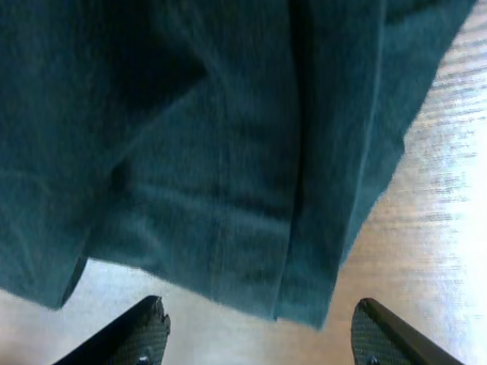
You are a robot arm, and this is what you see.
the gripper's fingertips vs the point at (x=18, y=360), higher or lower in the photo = Higher.
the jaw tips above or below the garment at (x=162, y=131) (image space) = Below.
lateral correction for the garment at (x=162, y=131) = Left: 2.6 cm.
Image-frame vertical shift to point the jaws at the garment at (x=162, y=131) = Up.
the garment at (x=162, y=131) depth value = 9.4 cm.
